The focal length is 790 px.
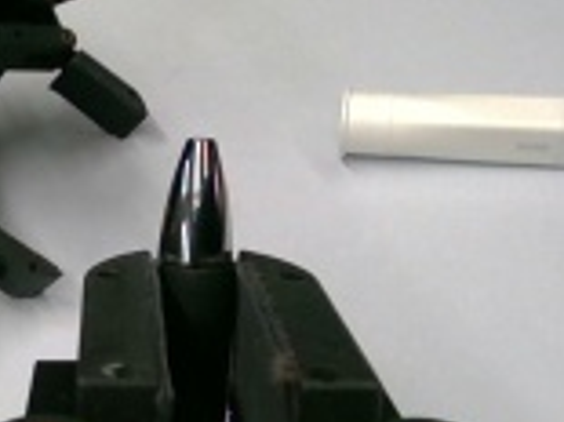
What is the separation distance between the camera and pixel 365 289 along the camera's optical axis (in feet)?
0.919

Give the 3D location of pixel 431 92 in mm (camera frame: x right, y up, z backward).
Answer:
(59, 48, -349)

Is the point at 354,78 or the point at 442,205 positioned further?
the point at 354,78

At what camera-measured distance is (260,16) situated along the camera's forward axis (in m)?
0.399

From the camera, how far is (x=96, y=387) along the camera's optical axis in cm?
7.2

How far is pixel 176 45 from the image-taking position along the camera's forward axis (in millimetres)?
389

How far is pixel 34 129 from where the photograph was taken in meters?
0.354

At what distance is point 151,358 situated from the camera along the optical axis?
78 millimetres

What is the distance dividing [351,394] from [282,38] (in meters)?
0.326

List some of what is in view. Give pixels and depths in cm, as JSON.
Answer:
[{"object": "pen", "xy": [191, 351], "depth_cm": 10.0}]

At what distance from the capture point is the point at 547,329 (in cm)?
26.6

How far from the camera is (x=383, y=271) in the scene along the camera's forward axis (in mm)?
285

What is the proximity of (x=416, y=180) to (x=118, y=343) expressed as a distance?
0.245 metres

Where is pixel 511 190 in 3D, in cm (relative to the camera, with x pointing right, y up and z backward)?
(8.0, 0.7, -30.9)

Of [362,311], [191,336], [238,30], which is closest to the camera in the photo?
[191,336]

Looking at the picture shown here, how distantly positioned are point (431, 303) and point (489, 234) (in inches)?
1.45

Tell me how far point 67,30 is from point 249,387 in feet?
0.886

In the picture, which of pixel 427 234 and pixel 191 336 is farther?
pixel 427 234
